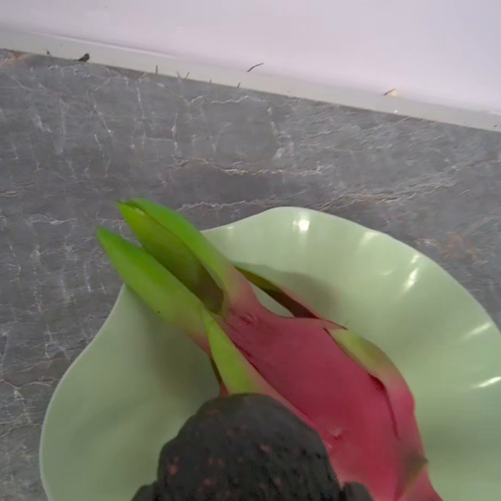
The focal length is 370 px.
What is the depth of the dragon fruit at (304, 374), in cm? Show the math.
Physical span: about 15.9 cm
Edges: (125, 221), (430, 482)
Apparent span = sqrt((430 - 125)^2 + (482 - 221)^2) = 401 px
Distance = focal length * physical span / apparent span = 370 * 15.9 / 401 = 14.7 cm
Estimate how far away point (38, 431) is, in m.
0.190
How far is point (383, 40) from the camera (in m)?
0.294
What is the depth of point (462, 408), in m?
0.197
